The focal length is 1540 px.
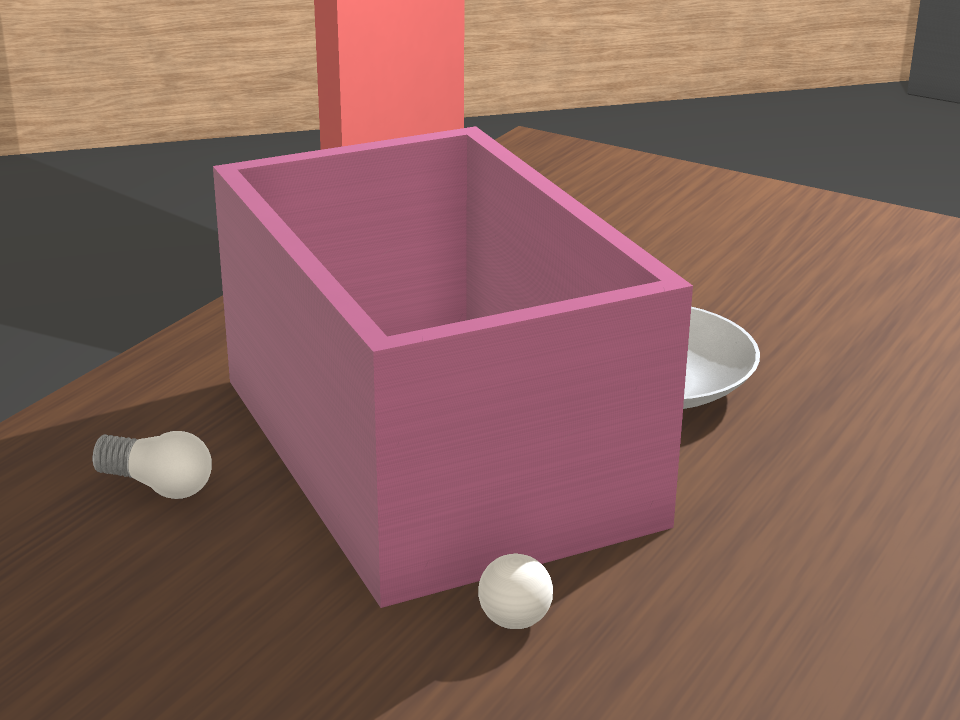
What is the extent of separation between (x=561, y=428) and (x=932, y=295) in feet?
1.67

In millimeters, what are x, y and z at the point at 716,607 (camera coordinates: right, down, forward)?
(139, 146, 904)

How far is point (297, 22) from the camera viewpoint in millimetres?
3586

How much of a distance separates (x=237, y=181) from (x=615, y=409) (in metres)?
0.31

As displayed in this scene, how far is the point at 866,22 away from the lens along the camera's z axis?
3.98m

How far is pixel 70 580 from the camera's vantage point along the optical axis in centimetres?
92.2

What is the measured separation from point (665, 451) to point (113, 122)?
2874 millimetres

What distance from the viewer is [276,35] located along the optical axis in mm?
3587

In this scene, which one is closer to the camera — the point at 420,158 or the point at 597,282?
the point at 597,282

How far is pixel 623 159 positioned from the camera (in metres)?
1.55

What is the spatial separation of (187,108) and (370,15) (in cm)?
142.2

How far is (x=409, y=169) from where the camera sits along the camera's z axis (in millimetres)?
1111

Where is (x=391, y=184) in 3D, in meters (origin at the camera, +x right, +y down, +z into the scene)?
(-0.064, -0.127, 1.110)

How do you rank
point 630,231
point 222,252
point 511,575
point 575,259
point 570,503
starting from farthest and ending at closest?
point 630,231
point 222,252
point 575,259
point 570,503
point 511,575

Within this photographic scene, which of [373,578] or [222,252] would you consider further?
[222,252]

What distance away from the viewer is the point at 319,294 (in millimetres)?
890

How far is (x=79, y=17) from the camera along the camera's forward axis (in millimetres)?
3450

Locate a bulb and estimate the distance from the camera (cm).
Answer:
(157,461), 97.7 cm
